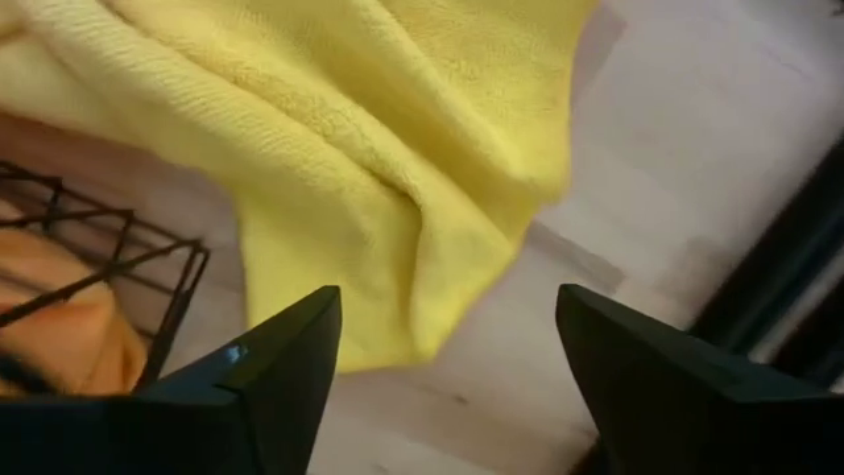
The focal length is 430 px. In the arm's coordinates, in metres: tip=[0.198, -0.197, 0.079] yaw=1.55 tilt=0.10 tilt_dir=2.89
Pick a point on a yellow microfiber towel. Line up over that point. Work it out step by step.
Yellow microfiber towel: at (367, 112)
Where the gripper would land: (443, 242)
Offset right in the image: about -0.028 m
Offset up in the image: about 0.047 m
Image right, in the arm's axes = (cos(yaw), sin(yaw)) = (cos(1.55), sin(1.55)) = (0.021, 1.000)
Image up, in the arm's axes = (-sin(yaw), cos(yaw)) = (-1.000, 0.021)
Move = offset right * image right + offset up * image up = -0.028 * (0.021, 1.000) + 0.047 * (-1.000, 0.021) = (-0.048, -0.027) m
New position = tip + move = (0.198, -0.197) + (-0.048, -0.027) = (0.150, -0.224) m
Distance to move = sqrt((-0.048)^2 + (-0.027)^2) = 0.055 m
Lined up before the move (within 0.02 m)? 0.055 >= 0.02, so no
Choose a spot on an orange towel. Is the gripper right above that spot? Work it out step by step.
Orange towel: at (74, 341)
Where the gripper would land: (443, 242)
Offset right in the image: about -0.139 m
Offset up in the image: about -0.035 m
Image right, in the arm's axes = (cos(yaw), sin(yaw)) = (cos(1.55), sin(1.55)) = (0.021, 1.000)
Image up, in the arm's axes = (-sin(yaw), cos(yaw)) = (-1.000, 0.021)
Move = offset right * image right + offset up * image up = -0.139 * (0.021, 1.000) + (-0.035) * (-1.000, 0.021) = (0.032, -0.140) m
New position = tip + move = (0.198, -0.197) + (0.032, -0.140) = (0.230, -0.337) m
Distance to move = sqrt(0.032^2 + (-0.140)^2) = 0.144 m
Lined up (within 0.02 m)? 0.144 >= 0.02, so no
